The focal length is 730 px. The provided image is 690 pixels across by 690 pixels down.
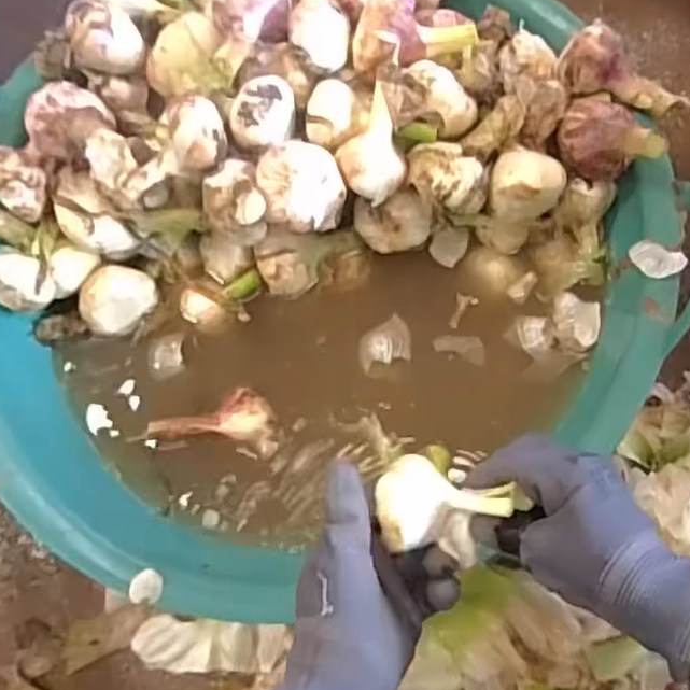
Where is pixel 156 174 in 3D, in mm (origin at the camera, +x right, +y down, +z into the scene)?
(-125, -119, 543)

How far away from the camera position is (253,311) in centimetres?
61.2

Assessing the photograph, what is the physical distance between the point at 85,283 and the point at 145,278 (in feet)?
0.141

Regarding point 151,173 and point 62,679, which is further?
point 62,679

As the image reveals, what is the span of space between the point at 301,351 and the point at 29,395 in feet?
0.631

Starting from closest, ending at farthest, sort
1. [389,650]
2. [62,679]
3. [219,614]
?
[389,650], [219,614], [62,679]

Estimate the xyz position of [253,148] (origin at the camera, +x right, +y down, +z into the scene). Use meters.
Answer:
(-0.059, -0.138, 0.529)

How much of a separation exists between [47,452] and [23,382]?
0.059 metres

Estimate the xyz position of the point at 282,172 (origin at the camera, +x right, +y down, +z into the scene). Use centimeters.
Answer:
(-3.7, -11.6, 50.5)

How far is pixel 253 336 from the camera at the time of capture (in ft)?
1.987

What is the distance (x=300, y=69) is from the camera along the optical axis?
1.838ft

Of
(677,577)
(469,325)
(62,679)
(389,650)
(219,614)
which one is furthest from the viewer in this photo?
(62,679)

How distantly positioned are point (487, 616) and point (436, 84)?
0.373m

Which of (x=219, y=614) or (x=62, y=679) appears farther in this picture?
(x=62, y=679)

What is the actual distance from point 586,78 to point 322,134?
20.9 cm

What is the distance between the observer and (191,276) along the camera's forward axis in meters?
0.623

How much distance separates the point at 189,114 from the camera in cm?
51.4

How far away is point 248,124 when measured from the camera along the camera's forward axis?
0.521 meters

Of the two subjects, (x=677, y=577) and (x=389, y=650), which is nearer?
(x=677, y=577)

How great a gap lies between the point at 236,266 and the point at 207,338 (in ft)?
0.204

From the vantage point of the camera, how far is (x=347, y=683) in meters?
0.321

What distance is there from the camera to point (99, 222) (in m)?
0.577

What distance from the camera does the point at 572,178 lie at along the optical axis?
1.819ft
